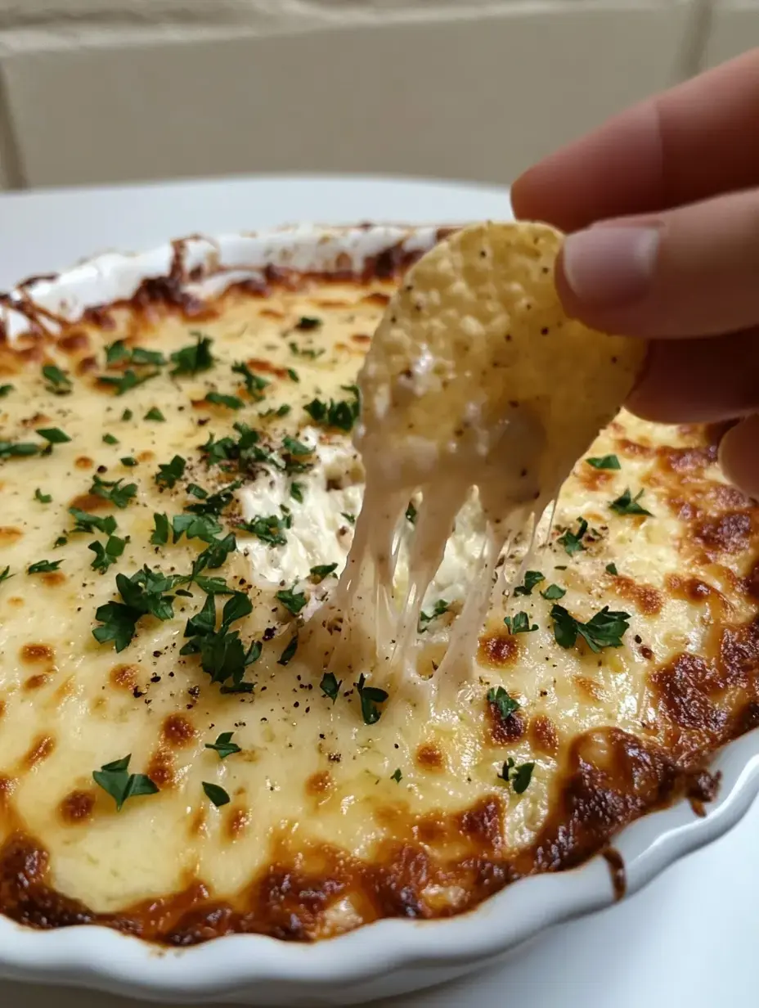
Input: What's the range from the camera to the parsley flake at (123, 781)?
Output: 21.6 cm
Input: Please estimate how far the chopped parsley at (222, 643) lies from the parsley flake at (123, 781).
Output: 2.7 cm
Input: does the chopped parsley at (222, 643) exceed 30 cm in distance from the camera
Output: nope
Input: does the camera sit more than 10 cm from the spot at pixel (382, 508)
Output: yep
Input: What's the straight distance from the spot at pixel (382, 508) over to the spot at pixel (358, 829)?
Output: 4.8 cm
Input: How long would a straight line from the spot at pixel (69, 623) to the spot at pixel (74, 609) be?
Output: 0.3 cm
